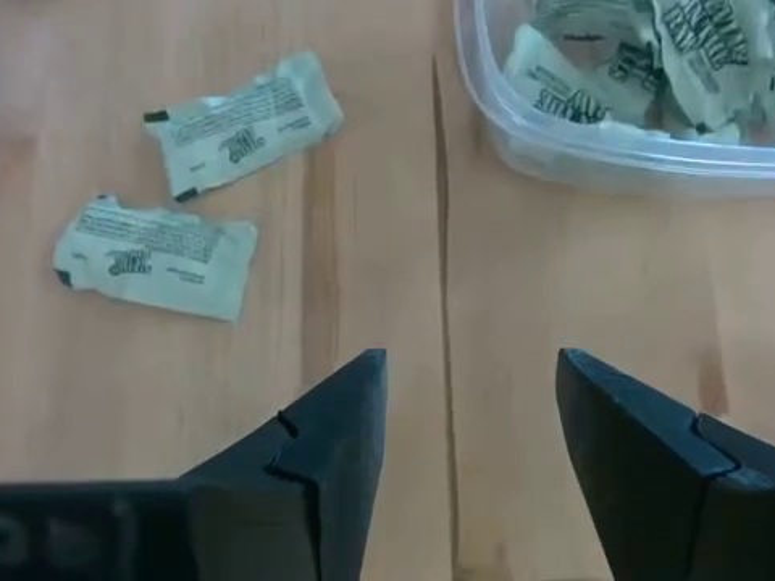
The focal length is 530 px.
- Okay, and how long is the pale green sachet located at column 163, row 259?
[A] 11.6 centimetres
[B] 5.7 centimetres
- B
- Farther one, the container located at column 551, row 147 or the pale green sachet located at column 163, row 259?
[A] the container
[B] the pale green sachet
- B
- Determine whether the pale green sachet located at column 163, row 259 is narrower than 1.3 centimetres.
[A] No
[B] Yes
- A
